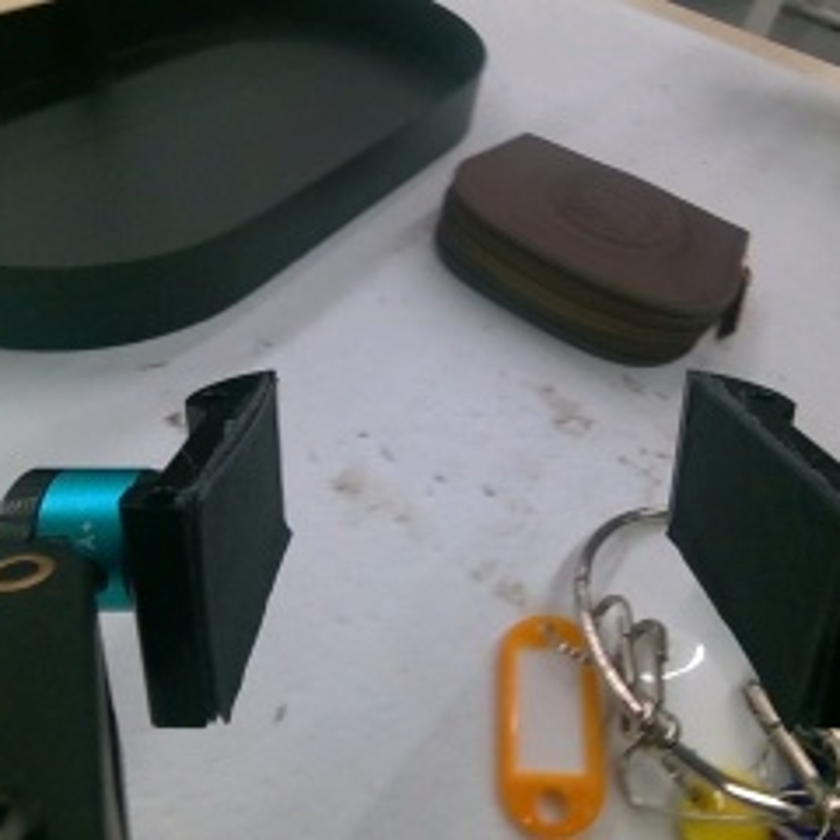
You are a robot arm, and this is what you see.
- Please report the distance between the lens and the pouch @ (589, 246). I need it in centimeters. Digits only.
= 25.6
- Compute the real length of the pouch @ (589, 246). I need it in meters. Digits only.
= 0.118
